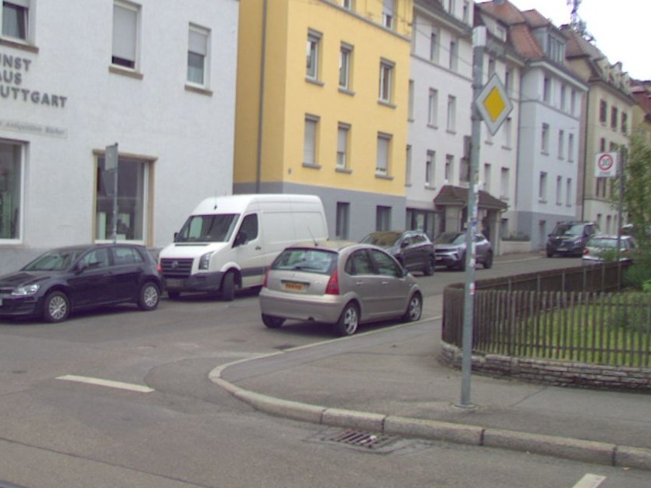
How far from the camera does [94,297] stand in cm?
1477

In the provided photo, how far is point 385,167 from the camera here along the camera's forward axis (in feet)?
114

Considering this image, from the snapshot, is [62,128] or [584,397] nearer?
[584,397]

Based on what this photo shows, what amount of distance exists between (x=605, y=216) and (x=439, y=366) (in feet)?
201

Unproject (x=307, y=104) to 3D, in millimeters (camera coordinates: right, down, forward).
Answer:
(-693, -4945, 28623)

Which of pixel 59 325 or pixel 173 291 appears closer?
pixel 59 325

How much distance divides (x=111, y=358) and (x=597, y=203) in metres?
59.8

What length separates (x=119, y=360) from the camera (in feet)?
33.5

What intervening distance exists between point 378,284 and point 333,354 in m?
3.10

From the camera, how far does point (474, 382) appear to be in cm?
877

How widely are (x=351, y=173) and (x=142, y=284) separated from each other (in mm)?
16812

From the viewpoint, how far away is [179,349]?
36.7 ft

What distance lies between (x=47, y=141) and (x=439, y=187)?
26.6 m

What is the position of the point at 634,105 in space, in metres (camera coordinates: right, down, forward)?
(25.81, -11.60, 74.34)

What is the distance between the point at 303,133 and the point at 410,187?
1149 cm

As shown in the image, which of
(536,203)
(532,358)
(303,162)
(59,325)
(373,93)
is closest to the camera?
(532,358)

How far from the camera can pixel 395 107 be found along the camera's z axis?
114 feet

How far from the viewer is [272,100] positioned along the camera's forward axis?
27.7 metres

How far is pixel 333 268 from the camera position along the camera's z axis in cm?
1291

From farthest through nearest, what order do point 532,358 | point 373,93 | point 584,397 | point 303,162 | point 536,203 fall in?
1. point 536,203
2. point 373,93
3. point 303,162
4. point 532,358
5. point 584,397

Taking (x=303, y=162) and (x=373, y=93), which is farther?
(x=373, y=93)

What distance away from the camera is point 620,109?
7050 cm

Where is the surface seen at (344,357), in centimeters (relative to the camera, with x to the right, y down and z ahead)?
(23, 146, 1052)
